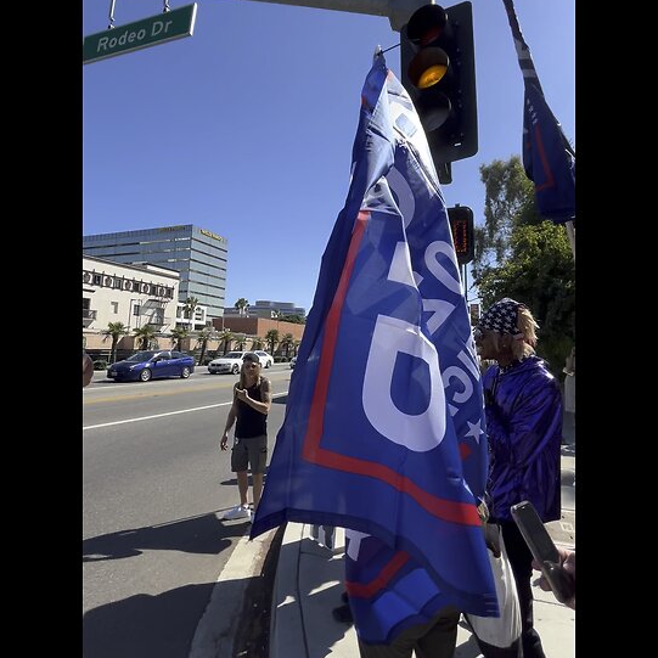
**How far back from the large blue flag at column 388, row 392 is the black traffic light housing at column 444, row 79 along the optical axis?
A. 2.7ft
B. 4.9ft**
B. 4.9ft

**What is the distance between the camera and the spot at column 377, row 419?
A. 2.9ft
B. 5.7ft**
B. 5.7ft

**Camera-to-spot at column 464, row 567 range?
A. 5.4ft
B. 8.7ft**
A. 5.4ft

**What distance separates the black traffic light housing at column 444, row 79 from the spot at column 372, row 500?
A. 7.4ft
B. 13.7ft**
A. 7.4ft

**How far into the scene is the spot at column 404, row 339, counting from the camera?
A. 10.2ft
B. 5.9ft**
B. 5.9ft

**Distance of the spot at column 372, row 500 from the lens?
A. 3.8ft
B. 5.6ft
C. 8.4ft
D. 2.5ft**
B. 5.6ft

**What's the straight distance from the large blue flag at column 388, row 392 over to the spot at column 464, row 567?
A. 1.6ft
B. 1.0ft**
A. 1.6ft

